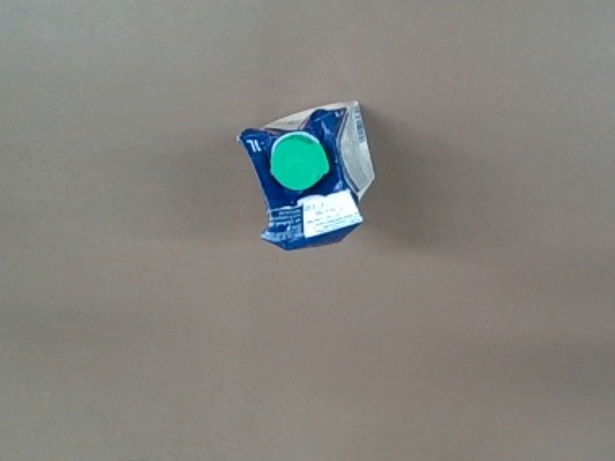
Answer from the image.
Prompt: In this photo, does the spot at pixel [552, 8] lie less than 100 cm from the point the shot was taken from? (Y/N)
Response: Y

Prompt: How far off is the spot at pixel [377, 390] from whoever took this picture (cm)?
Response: about 60.9 cm

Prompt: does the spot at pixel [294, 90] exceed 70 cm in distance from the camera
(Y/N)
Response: N

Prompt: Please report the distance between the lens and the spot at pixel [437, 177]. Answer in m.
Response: about 0.557 m

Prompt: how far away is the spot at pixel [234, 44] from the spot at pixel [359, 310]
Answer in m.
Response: about 0.263 m

